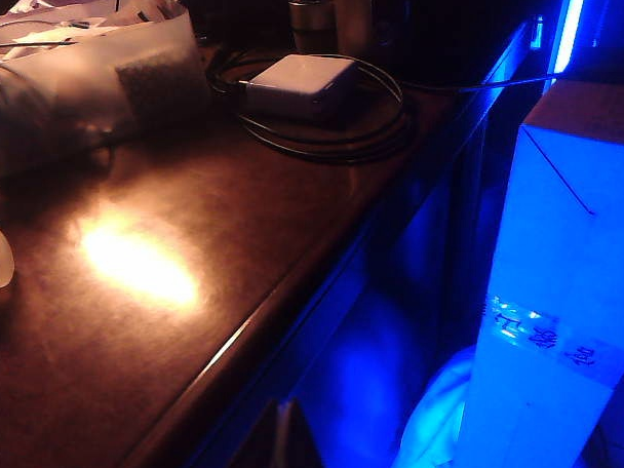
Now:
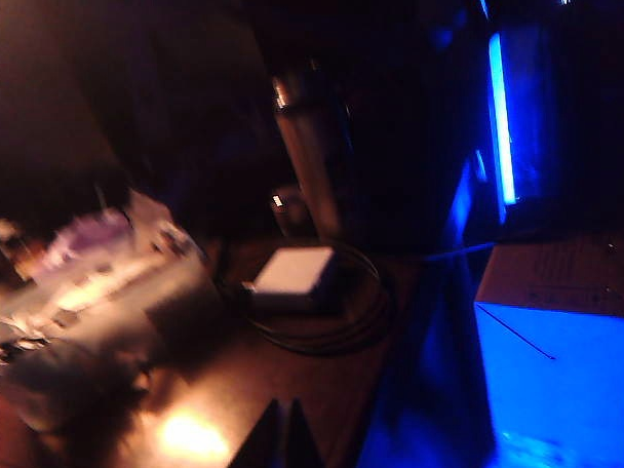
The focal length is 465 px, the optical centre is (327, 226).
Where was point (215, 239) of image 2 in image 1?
[217, 43]
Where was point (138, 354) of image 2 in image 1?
[101, 121]
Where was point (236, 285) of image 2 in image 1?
[231, 83]
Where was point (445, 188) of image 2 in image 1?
[499, 33]
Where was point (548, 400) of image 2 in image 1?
[565, 263]
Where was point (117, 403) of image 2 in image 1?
[69, 169]
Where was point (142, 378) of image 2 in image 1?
[102, 152]
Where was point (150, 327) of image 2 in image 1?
[119, 92]
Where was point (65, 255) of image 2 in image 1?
[35, 2]
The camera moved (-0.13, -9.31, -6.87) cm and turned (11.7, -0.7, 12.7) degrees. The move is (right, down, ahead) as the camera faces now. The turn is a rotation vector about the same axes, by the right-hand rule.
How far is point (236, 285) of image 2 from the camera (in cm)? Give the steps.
Match in image 1: (231, 83)
Lens distortion: small
Without the rotation = (231, 83) rotated by (-11.7, 0.7, -12.7) degrees = (222, 204)
Disparity in y = 204 - 285 = -81 px
Pixels from centre = 204 - 226 = -22 px
Depth = (focal length × move down - pixels from centre × move ahead) / disparity = (465 × (-9.31) - (-22) × (-6.87)) / (-81) = (-4329.15 - 151.14) / (-81) = -4480.29 / (-81) = 55.3 cm
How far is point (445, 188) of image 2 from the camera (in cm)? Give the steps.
Match in image 1: (499, 33)
Lens distortion: small
Without the rotation = (499, 33) rotated by (-11.7, 0.7, -12.7) degrees = (460, 105)
Disparity in y = 105 - 188 = -83 px
Pixels from centre = 105 - 226 = -121 px
Depth = (focal length × move down - pixels from centre × move ahead) / disparity = (465 × (-9.31) - (-121) × (-6.87)) / (-83) = (-4329.15 - 831.27) / (-83) = -5160.42 / (-83) = 62.2 cm
